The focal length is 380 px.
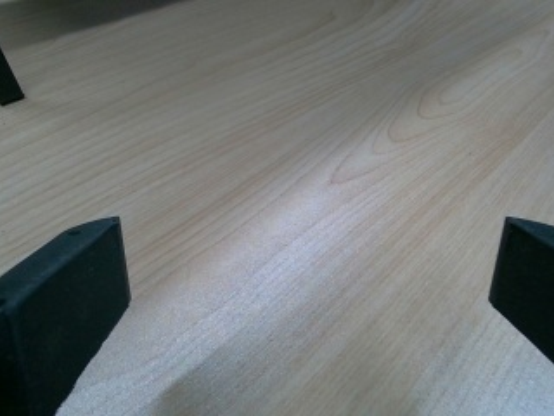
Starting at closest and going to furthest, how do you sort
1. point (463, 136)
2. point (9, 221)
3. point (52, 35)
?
point (9, 221)
point (463, 136)
point (52, 35)

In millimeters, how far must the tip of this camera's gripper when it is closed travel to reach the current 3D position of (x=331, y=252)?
26

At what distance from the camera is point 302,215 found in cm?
14.6

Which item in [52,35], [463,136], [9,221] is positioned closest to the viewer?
[9,221]

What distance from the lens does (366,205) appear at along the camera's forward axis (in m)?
0.151

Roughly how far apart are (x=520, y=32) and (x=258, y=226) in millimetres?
253

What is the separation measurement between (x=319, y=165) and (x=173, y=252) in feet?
0.237

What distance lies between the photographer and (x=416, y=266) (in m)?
0.133

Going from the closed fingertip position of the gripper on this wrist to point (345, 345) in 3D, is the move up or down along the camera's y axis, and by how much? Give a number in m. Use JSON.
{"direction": "down", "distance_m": 0.034}

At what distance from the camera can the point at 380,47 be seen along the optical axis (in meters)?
0.239

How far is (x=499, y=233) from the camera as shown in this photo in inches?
5.70

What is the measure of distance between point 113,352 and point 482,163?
6.52 inches

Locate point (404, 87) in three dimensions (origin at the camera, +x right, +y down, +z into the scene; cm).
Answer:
(7.1, -6.7, 21.0)

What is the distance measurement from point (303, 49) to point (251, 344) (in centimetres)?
18.6

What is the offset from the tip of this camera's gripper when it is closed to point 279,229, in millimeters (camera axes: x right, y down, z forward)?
(-6, 0, 27)

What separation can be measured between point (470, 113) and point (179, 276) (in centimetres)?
16.7

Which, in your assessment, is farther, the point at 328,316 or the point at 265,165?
the point at 265,165

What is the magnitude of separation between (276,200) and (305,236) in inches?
0.81

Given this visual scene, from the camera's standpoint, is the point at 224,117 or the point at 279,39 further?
the point at 279,39

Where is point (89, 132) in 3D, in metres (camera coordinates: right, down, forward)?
(-0.087, -0.035, 0.172)

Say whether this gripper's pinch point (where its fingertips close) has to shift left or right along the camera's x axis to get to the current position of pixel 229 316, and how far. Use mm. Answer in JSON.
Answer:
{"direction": "left", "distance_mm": 22}

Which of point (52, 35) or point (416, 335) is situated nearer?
point (416, 335)

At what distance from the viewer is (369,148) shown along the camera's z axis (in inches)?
6.87

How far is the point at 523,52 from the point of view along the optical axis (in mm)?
245

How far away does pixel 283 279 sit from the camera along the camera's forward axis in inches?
5.00

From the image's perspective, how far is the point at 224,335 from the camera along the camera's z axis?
11.4cm

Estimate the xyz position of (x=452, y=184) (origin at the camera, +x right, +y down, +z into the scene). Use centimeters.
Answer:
(7.5, -1.0, 16.1)
